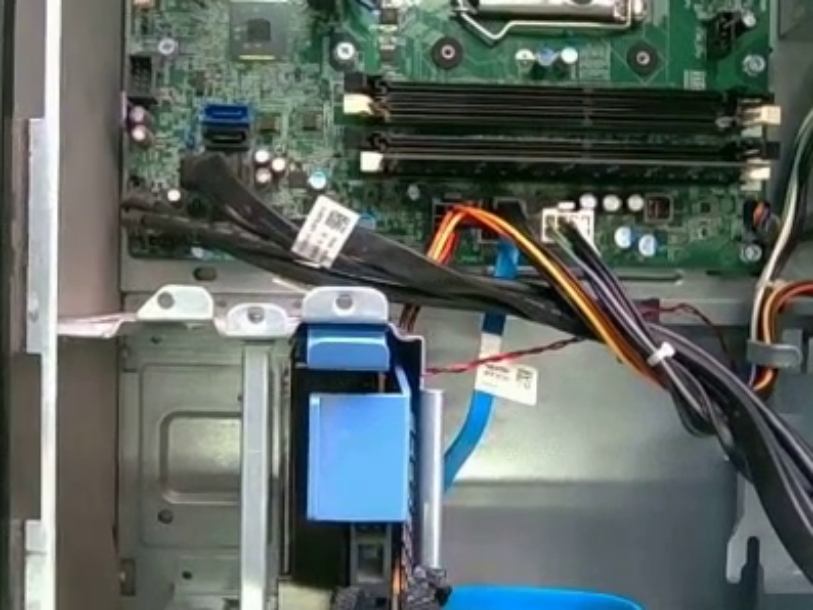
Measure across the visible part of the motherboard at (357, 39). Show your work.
Real size ≈ 24.3 cm
Edge pixels: (127, 39), (768, 39)
Size in pixels = 768 - 127 = 641 px
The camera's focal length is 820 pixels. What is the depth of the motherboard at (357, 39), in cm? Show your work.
Depth = focal length × real size / size in pixels = 820 × 24.3 / 641 = 31.1 cm
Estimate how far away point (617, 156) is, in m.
0.29
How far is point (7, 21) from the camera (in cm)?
14.7
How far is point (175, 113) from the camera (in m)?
0.30
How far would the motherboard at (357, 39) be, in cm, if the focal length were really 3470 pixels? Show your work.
Depth = focal length × real size / size in pixels = 3470 × 24.3 / 641 = 131.5 cm
